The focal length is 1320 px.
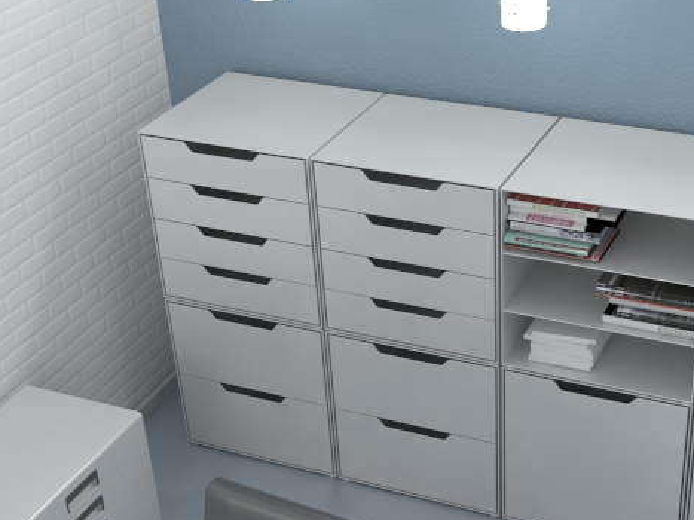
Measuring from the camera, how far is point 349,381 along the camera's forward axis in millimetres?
4104

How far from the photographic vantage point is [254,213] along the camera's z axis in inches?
156

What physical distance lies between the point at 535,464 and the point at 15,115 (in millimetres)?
1828

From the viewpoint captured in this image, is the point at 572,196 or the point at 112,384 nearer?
the point at 572,196

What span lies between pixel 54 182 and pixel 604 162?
5.47ft

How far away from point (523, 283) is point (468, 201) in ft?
1.25

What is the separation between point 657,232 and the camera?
368 centimetres

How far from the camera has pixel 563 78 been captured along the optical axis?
3.92 metres

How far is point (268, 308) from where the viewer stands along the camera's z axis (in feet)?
13.5

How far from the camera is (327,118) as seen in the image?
4.03 m

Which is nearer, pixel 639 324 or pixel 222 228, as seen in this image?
pixel 639 324

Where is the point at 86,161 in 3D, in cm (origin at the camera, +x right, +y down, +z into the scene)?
(-81, -30, 426)

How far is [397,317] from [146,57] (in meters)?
1.28

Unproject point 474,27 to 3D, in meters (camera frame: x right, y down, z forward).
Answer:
(0.38, -0.69, 3.98)

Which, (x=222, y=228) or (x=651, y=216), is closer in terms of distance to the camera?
(x=651, y=216)

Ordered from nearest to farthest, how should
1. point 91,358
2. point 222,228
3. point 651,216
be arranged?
1. point 651,216
2. point 222,228
3. point 91,358

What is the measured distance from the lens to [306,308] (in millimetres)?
4042

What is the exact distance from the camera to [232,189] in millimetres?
3960

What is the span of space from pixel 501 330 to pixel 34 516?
1.37m

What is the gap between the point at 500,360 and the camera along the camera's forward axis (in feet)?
12.5

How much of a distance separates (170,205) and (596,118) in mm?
1317

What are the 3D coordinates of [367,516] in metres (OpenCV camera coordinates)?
(0.07, 0.81, 4.15)

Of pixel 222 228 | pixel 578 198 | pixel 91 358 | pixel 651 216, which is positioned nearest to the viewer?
pixel 578 198
